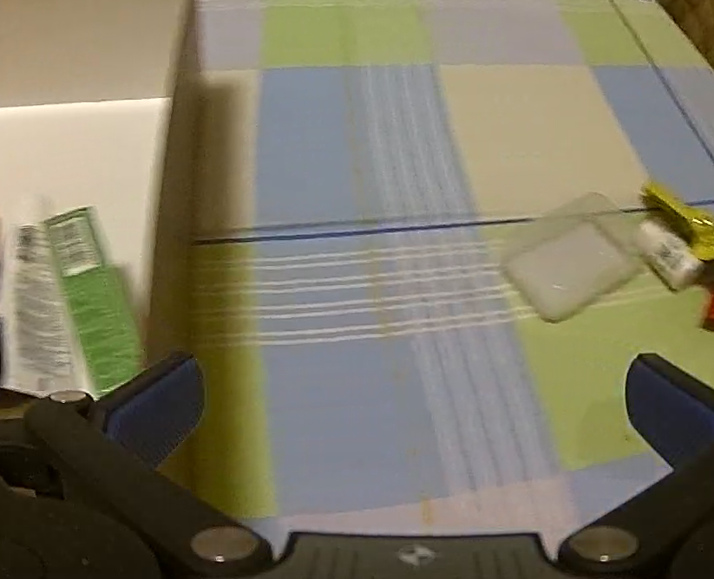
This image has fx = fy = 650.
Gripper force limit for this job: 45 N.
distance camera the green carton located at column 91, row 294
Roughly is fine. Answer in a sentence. It's about 30 cm away.
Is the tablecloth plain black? No, it's multicoloured checks.
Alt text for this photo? Open gripper over a table with small items
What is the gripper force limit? 45 N
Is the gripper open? Yes, its two fingers are spread apart.
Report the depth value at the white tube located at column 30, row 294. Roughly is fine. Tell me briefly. Around 33 cm.
